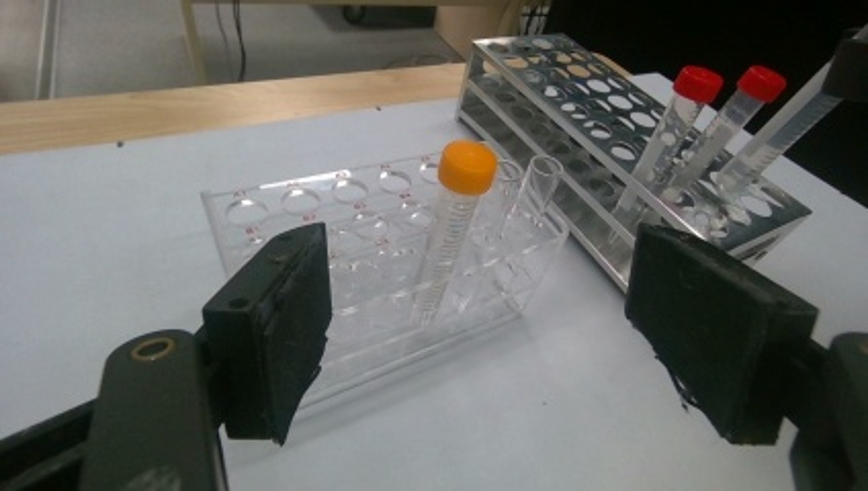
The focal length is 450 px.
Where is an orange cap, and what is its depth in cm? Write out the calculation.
Location: (467, 158)
Endpoints: (439, 167), (496, 167)
Apparent size = 496 - 439 = 57 px
Real size: about 2.1 cm
Depth = focal length * real size / apparent size = 450 * 2.1 / 57 = 16.6 cm
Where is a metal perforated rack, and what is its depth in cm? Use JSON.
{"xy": [549, 103], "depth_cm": 30.5}
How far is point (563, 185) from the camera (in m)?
0.315
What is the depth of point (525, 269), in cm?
23.7
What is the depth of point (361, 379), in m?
0.224
